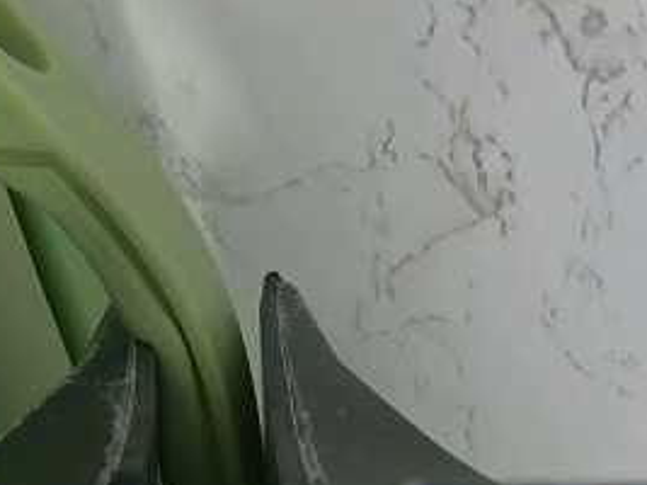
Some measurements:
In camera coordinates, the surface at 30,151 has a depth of 4 in.
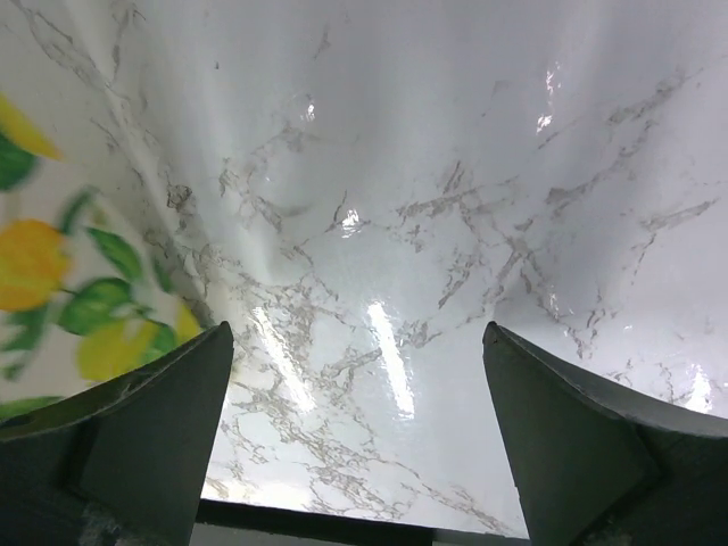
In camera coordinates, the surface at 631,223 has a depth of 5 in.
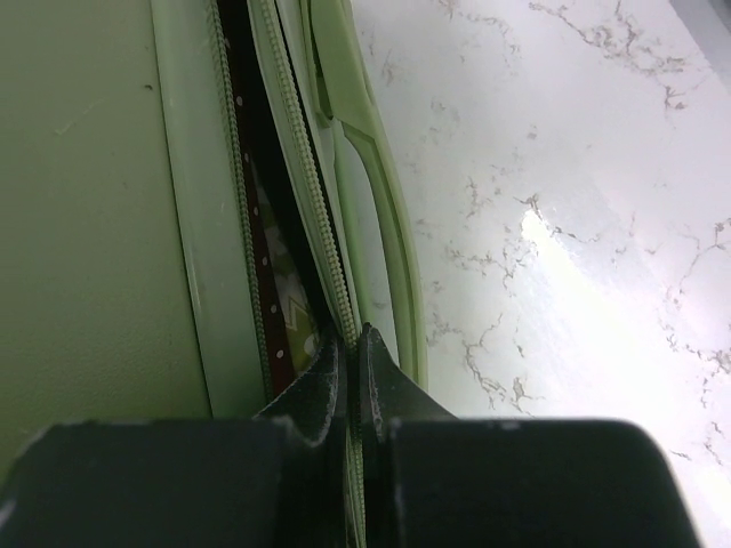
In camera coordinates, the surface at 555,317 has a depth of 9 in.
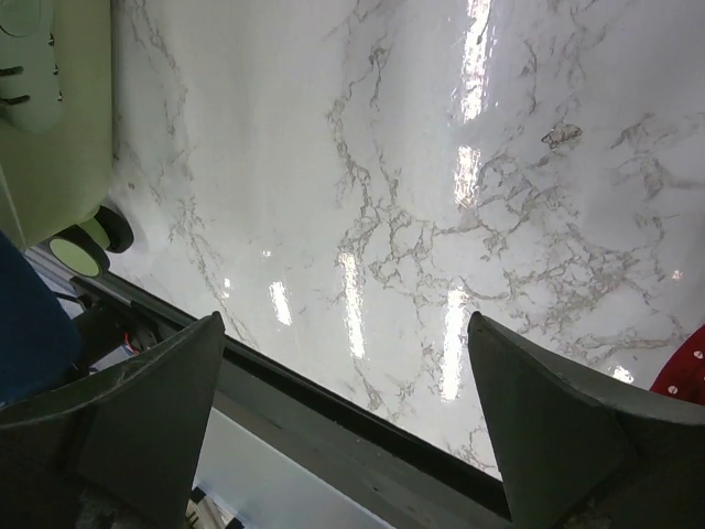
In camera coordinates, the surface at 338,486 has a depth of 17 in.
